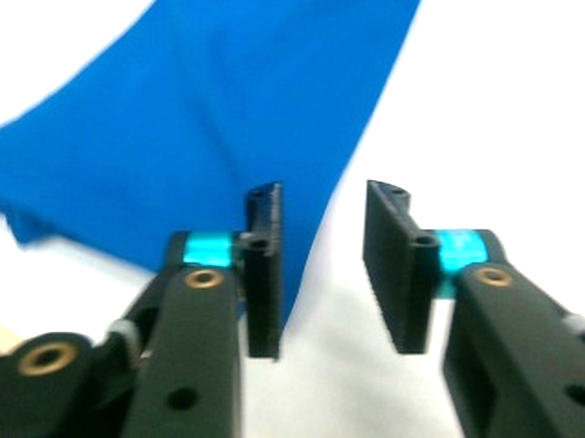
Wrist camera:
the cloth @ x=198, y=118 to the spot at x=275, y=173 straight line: 5.6 cm
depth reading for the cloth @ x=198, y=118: 18.9 cm
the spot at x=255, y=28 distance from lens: 21.4 cm
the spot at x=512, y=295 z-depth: 6.7 cm
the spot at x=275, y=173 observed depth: 16.1 cm
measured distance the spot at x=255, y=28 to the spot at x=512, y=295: 19.6 cm
